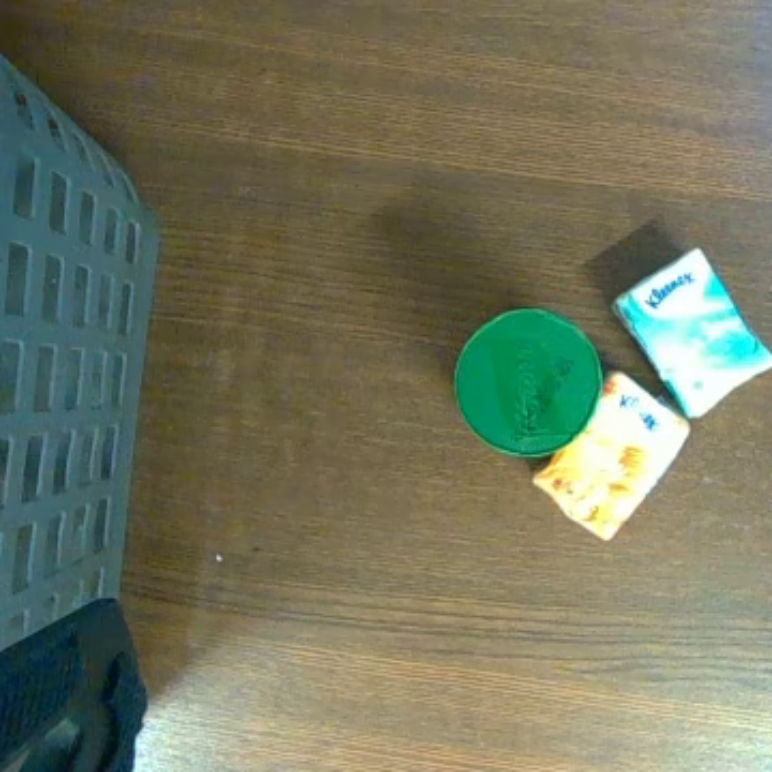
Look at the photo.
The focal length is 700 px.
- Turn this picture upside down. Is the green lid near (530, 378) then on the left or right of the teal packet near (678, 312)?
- Right
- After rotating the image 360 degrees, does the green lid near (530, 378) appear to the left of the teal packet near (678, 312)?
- Yes
